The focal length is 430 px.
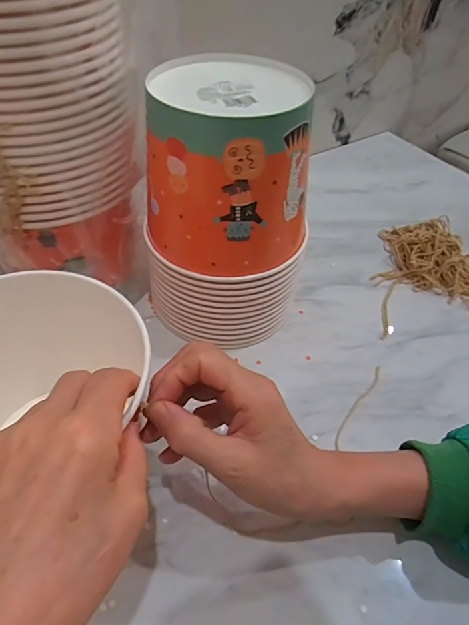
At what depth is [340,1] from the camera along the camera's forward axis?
0.582 meters

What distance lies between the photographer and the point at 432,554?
12.78 inches

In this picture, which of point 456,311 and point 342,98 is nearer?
point 456,311

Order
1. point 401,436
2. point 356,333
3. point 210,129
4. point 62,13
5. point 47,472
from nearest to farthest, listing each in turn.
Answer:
point 47,472 < point 62,13 < point 210,129 < point 401,436 < point 356,333

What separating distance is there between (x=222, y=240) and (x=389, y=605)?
293mm

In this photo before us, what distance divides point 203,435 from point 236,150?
19.6 centimetres

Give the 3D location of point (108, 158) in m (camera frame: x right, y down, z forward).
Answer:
(-0.101, -0.124, 0.345)

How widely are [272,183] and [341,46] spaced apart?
17.16 inches

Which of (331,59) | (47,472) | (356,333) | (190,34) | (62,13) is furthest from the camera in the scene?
(190,34)

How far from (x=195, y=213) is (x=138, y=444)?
0.187 meters

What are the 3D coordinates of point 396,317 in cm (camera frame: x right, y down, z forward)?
(18.2, 0.6, 48.3)

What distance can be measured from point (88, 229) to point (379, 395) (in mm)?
308

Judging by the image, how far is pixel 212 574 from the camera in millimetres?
307

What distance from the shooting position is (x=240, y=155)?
30.8 centimetres

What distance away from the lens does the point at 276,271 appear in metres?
0.390

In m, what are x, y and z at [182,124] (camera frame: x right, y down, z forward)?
(-0.039, -0.141, 0.323)

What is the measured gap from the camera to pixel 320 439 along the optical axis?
381mm

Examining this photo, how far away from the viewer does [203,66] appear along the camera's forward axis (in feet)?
1.199

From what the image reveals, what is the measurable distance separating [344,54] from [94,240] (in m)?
0.504

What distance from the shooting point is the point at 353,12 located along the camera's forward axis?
60.2 cm

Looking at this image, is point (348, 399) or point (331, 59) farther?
point (331, 59)

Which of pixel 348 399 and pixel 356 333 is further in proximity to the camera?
pixel 356 333

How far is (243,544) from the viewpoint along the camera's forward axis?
0.321 metres
